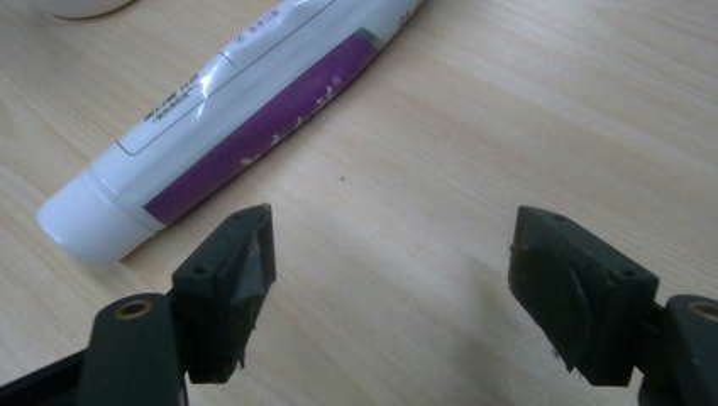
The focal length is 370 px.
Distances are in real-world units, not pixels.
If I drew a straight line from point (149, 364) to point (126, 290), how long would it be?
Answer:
Roughly 9.9 cm.
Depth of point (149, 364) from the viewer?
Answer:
About 4.9 cm.
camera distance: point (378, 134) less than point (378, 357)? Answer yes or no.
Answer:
no
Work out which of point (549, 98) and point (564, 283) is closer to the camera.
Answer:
I'd say point (564, 283).
